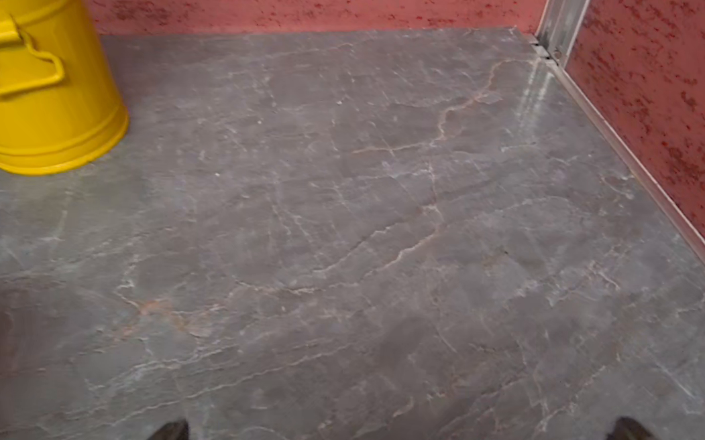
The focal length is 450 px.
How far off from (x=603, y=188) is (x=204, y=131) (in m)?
0.31

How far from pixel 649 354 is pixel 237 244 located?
0.25 m

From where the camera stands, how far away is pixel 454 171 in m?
0.34

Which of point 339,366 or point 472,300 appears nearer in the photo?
point 339,366

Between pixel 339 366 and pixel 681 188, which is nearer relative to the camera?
pixel 339 366

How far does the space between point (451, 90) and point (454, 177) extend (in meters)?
0.11

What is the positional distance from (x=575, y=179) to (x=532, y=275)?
0.10m

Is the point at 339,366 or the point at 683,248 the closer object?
the point at 339,366

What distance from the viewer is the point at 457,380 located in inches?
9.47

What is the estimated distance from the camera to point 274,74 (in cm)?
41.5

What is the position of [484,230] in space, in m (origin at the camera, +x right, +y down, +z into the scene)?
(0.092, 0.006, 0.306)

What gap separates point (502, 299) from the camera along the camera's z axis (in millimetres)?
271

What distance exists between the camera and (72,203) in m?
0.31

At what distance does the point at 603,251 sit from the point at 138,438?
28.8cm

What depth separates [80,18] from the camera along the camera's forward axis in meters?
0.29

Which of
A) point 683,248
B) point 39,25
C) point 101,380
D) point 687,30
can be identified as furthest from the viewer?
point 687,30

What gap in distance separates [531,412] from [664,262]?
0.15 meters

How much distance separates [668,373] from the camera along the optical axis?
242 millimetres

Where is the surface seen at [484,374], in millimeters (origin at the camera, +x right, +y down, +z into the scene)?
(72, 77, 243)

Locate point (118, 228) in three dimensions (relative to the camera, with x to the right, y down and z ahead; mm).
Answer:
(-146, 4, 301)

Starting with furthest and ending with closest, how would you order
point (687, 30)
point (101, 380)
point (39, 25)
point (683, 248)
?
1. point (687, 30)
2. point (683, 248)
3. point (39, 25)
4. point (101, 380)

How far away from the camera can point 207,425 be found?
227 millimetres

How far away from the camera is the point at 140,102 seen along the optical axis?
1.258ft
